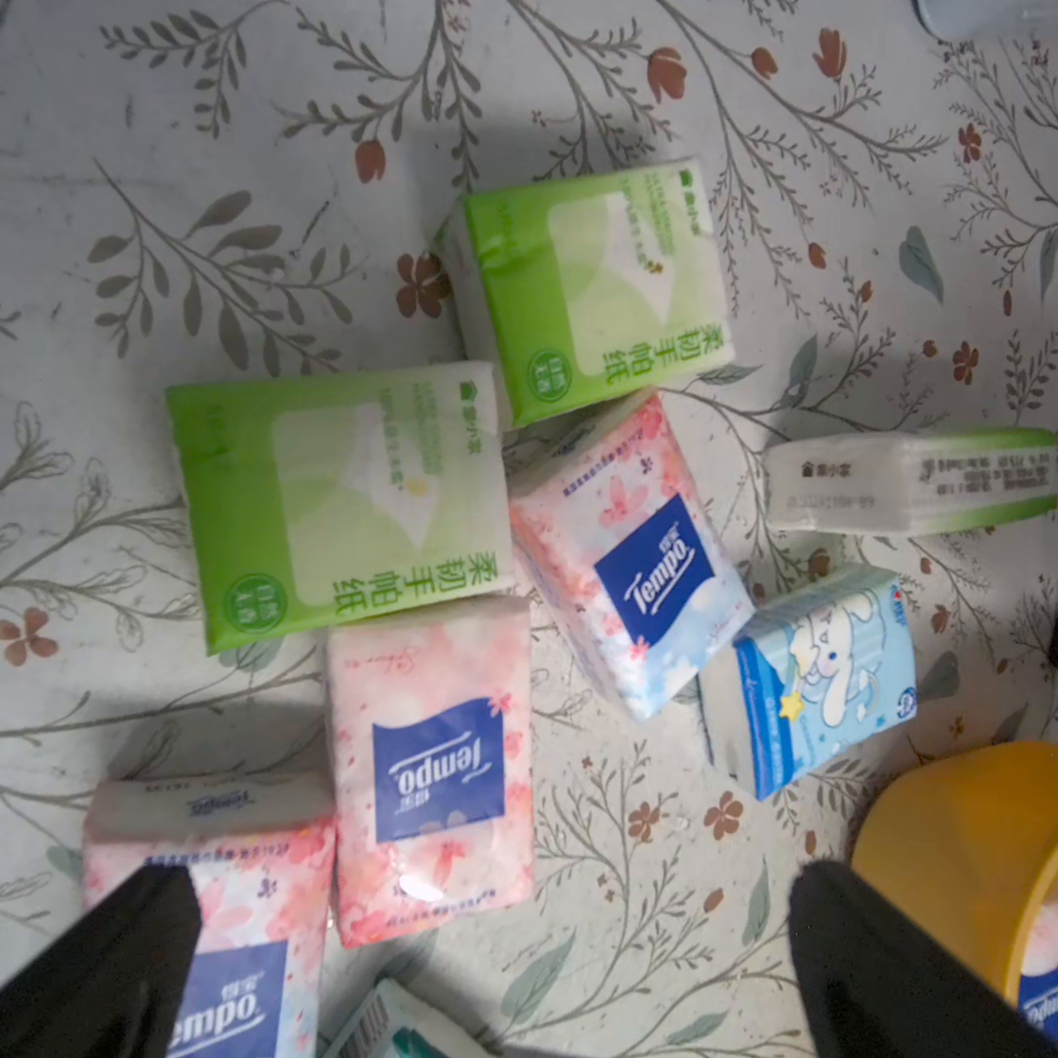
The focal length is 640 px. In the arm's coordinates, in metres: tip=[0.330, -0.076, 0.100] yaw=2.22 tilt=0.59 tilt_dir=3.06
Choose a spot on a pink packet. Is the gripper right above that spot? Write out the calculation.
Pink packet: pixel (427, 768)
Spot straight below the gripper: (382, 758)
Offset right in the image ≈ 0.011 m
Offset up in the image ≈ -0.003 m
Image right, in the arm's axes = (cos(yaw), sin(yaw)) = (cos(2.22), sin(2.22)) = (-0.605, 0.797)
Image up, in the arm's axes = (-sin(yaw), cos(yaw)) = (-0.797, -0.605)
Move = offset right × image right + offset up × image up = 0.011 × (-0.605, 0.797) + (-0.003) × (-0.797, -0.605) = (-0.004, 0.011) m
Goal = tip + move = (0.330, -0.076) + (-0.004, 0.011) = (0.326, -0.065) m
Length of the move = √((-0.004)² + 0.011²) = 0.012 m
Lined up (within 0.02 m)? 0.012 < 0.02, so yes
